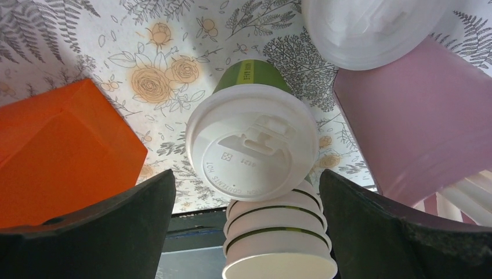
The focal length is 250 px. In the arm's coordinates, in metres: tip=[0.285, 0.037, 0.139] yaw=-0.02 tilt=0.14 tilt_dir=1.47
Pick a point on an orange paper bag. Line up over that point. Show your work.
Orange paper bag: pixel (74, 151)
Going straight down, the gripper lands at: (246, 155)
Error right in the picture ≈ -0.148 m
Error up in the picture ≈ -0.034 m
Picture right, in the arm's axes = (cos(yaw), sin(yaw)) = (cos(-0.02), sin(-0.02)) = (1.000, -0.020)
Picture up, in the arm's axes = (-sin(yaw), cos(yaw)) = (0.020, 1.000)
Move = error right · picture right + error up · picture up = -0.148 · (1.000, -0.020) + (-0.034) · (0.020, 1.000) = (-0.149, -0.031) m
Goal = tip + move = (0.285, 0.037) + (-0.149, -0.031) = (0.136, 0.006) m
Length of the move = √((-0.149)² + (-0.031)²) = 0.152 m
Lined up before the move (within 0.02 m)? 0.152 ≥ 0.02, so no
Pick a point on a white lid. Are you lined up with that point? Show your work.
White lid: pixel (252, 136)
Going straight down, the gripper lands at: (246, 155)
Error right in the picture ≈ 0.004 m
Error up in the picture ≈ 0.014 m
Picture right, in the arm's axes = (cos(yaw), sin(yaw)) = (cos(-0.02), sin(-0.02)) = (1.000, -0.020)
Picture up, in the arm's axes = (-sin(yaw), cos(yaw)) = (0.020, 1.000)
Move = error right · picture right + error up · picture up = 0.004 · (1.000, -0.020) + 0.014 · (0.020, 1.000) = (0.004, 0.014) m
Goal = tip + move = (0.285, 0.037) + (0.004, 0.014) = (0.289, 0.051) m
Length of the move = √(0.004² + 0.014²) = 0.015 m
Lined up (within 0.02 m)? 0.015 < 0.02, so yes
